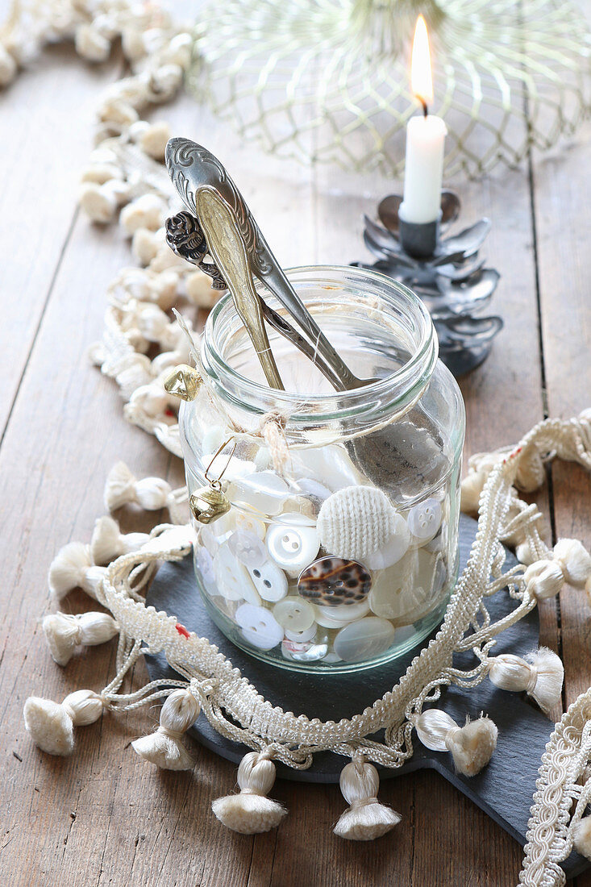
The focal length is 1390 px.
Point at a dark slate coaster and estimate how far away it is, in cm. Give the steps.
Pixel: (372, 685)
Edge pixels: (149, 603), (539, 752)
Apparent span = sqrt((539 - 149)^2 + (752 - 603)^2) = 417 px
Real span: about 13.8 cm
Depth = focal length * real span / apparent span = 1390 * 13.8 / 417 = 46.0 cm
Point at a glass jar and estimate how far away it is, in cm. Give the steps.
Pixel: (328, 479)
Edge pixels: (318, 671), (339, 269)
Apparent span = sqrt((339 - 318)^2 + (671 - 269)^2) = 403 px
Real span: about 12.9 cm
Depth = focal length * real span / apparent span = 1390 * 12.9 / 403 = 44.5 cm
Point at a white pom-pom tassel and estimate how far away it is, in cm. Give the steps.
Pixel: (170, 734)
Edge pixels: (157, 766), (188, 690)
Apparent span = sqrt((188 - 157)^2 + (766 - 690)^2) = 82 px
Real span: about 2.7 cm
Depth = focal length * real span / apparent span = 1390 * 2.7 / 82 = 45.8 cm
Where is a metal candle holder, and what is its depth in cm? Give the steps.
Pixel: (440, 276)
Edge pixels: (390, 194), (486, 356)
Apparent span = sqrt((486 - 390)^2 + (356 - 194)^2) = 188 px
Real span: about 8.0 cm
Depth = focal length * real span / apparent span = 1390 * 8.0 / 188 = 59.1 cm
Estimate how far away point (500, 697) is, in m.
0.460
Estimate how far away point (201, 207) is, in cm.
42.2
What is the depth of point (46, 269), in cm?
66.7
